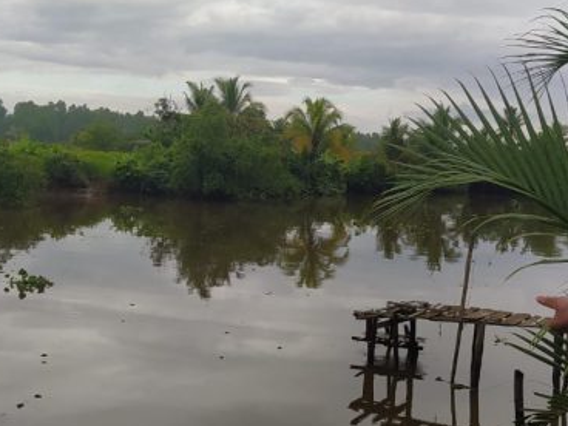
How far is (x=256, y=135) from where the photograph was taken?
135 ft

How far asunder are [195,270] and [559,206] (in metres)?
18.1

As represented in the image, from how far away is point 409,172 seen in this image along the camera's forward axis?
9.56 ft

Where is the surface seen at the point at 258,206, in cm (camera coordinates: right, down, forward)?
(-120, -34, 3801)

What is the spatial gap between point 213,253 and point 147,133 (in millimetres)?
23182

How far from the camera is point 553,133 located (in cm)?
234

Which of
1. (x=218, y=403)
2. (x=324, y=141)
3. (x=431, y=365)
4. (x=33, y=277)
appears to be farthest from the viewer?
(x=324, y=141)

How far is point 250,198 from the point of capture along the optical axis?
39.9m

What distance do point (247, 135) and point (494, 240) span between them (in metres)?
16.6

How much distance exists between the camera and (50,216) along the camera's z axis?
30885 mm

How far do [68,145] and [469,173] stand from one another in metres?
49.9

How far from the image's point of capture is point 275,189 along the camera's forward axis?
130 feet

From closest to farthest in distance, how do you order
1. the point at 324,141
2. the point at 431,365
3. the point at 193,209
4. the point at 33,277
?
the point at 431,365 < the point at 33,277 < the point at 193,209 < the point at 324,141

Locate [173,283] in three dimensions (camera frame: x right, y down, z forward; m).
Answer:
(-2.53, 1.64, 18.18)

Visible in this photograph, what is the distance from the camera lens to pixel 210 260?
71.3 feet

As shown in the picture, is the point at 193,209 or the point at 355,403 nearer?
the point at 355,403

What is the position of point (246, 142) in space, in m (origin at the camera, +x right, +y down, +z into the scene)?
(-1.80, -3.45, 38.16)

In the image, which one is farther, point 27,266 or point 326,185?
point 326,185

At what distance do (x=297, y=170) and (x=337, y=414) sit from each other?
109 ft

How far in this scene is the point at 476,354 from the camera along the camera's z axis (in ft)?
34.2

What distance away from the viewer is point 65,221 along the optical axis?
97.8 feet

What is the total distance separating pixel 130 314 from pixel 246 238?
11.9 m

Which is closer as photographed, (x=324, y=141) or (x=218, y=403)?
(x=218, y=403)
